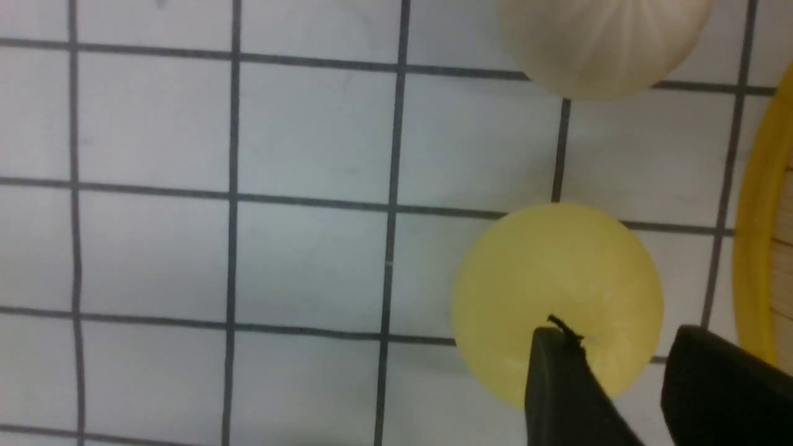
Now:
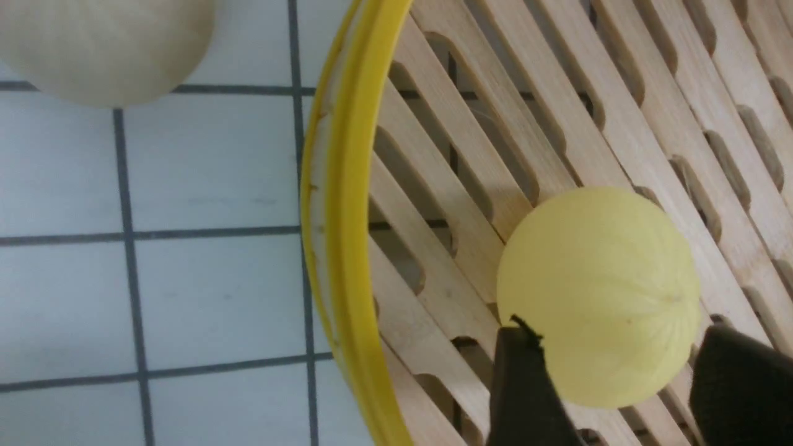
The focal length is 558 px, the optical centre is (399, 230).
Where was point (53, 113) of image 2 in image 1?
[516, 104]
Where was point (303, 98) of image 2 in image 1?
[747, 97]
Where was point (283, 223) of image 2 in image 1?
[703, 223]
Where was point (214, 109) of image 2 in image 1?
[657, 105]
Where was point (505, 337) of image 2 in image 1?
on the gripper
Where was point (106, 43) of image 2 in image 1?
[640, 47]
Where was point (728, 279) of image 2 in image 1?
out of view
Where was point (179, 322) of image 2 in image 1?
hidden
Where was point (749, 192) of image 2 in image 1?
out of view
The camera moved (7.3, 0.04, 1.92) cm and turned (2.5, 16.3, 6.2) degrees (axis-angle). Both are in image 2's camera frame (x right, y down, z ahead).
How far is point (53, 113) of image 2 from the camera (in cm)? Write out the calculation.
Match in image 1: (516, 104)
Lens distortion: small
Corrected for the turn = (516, 104) rotated by (-2.5, -16.3, -6.2) degrees = (343, 128)
Parallax in x = 343 - 53 = 290 px
Pixels from centre = 343 - 399 = -56 px
Depth = (focal length * move right - pixels from centre * move ahead) / parallax = (558 * 7.3 - (-56) * 1.92) / 290 = (4073.4 - (-107.52)) / 290 = 4180.92 / 290 = 14.4 cm
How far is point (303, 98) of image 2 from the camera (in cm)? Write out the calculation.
Match in image 1: (747, 97)
Lens distortion: small
Corrected for the turn = (747, 97) rotated by (-2.5, -16.3, -6.2) degrees = (541, 112)
Parallax in x = 541 - 303 = 238 px
Pixels from centre = 541 - 399 = 142 px
Depth = (focal length * move right - pixels from centre * move ahead) / parallax = (558 * 7.3 - 142 * 1.92) / 238 = (4073.4 - 272.64) / 238 = 3800.76 / 238 = 16.0 cm
